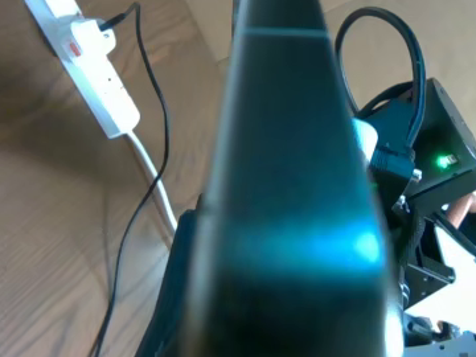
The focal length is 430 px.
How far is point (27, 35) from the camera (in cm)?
49.9
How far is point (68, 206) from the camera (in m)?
0.473
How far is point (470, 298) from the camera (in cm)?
30.3
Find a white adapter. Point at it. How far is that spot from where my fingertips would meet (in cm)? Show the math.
Where the fingertips would meet: pixel (259, 287), depth ≈ 9.5 cm
White adapter: pixel (82, 42), depth ≈ 50.8 cm
Forward = object depth - fingertip depth = 50.8 - 9.5 = 41.3 cm
Right of the fingertips ≈ -21.4 cm
Down from the fingertips ≈ -14.3 cm
Straight-line distance = sqrt(forward^2 + right^2 + down^2) = sqrt(41.3^2 + (-21.4)^2 + (-14.3)^2) = 48.7 cm
